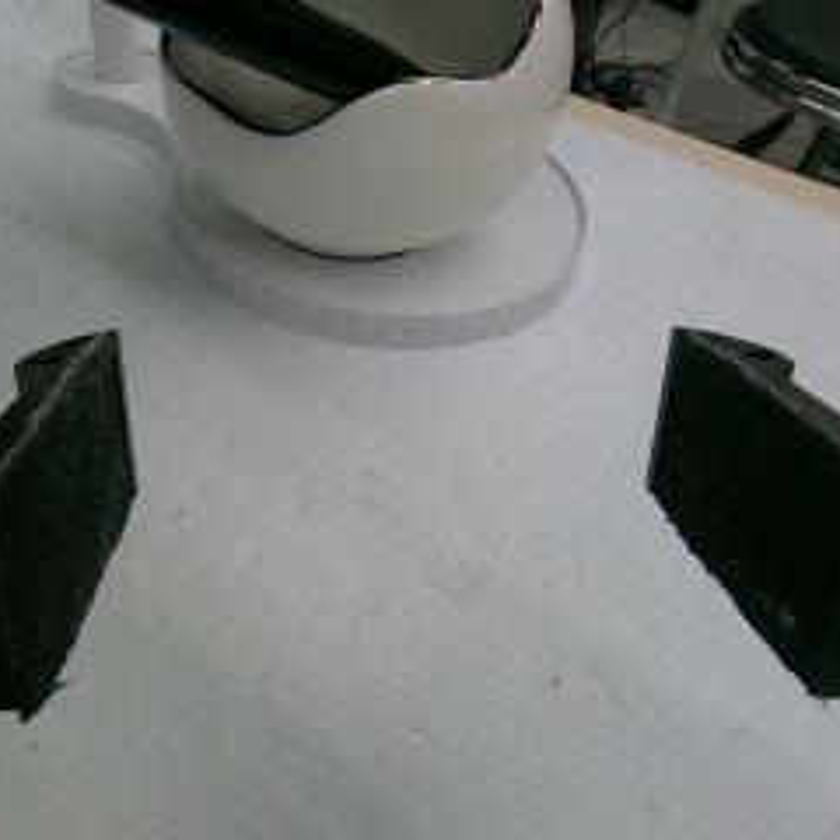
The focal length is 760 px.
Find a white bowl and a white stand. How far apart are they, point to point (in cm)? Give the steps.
White bowl: at (376, 176), depth ≈ 21.8 cm
White stand: at (449, 295), depth ≈ 26.4 cm
Difference across the image ≈ 3.9 cm
Depth difference = 26.4 - 21.8 = 4.6 cm
Straight-line distance = √(difference across the image² + depth difference²) = √(3.9² + 4.6²) = 6.0 cm
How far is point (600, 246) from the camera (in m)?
0.316
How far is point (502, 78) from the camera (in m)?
0.206
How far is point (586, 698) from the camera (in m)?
0.183
